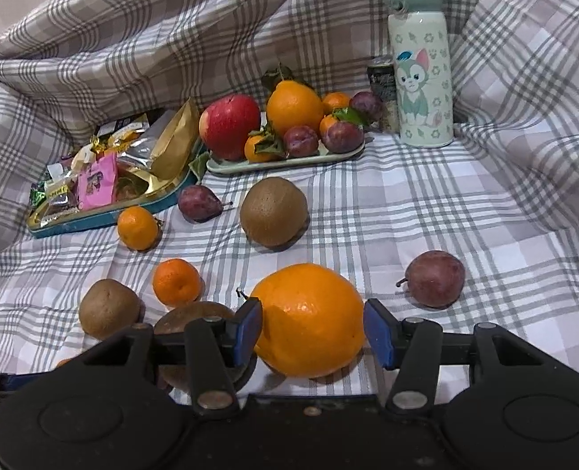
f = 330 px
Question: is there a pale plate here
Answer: Yes.

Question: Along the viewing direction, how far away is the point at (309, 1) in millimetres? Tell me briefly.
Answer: Estimated at 312 millimetres.

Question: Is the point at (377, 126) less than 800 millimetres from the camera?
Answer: Yes.

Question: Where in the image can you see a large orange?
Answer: (310, 320)

